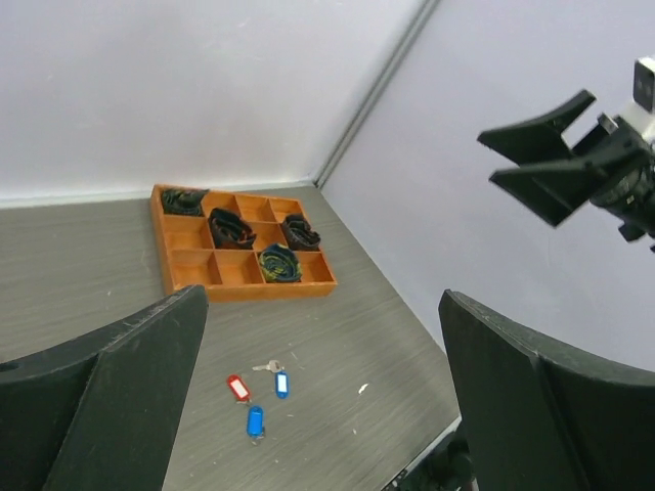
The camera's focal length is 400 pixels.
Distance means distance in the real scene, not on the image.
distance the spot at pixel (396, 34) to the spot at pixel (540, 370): 1027 mm
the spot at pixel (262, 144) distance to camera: 971 mm
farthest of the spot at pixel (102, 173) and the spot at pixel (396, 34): the spot at pixel (396, 34)
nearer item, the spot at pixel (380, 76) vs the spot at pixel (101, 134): the spot at pixel (101, 134)
